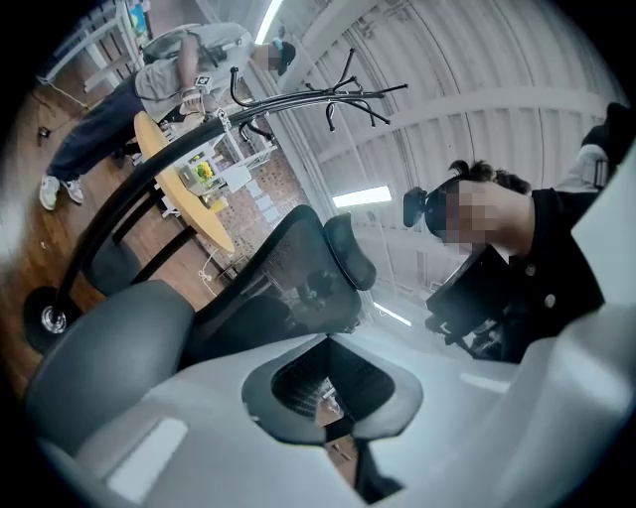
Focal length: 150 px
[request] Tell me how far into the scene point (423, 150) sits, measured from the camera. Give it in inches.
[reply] Around 48.6 in.
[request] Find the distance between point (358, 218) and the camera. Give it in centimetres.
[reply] Approximately 264.4 cm.
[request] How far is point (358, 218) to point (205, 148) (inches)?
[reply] Roughly 96.5 in.
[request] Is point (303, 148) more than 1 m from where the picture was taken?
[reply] yep
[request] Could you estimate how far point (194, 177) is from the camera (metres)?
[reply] Around 0.520 m.
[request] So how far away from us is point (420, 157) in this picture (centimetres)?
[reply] Close to 130.9 cm.
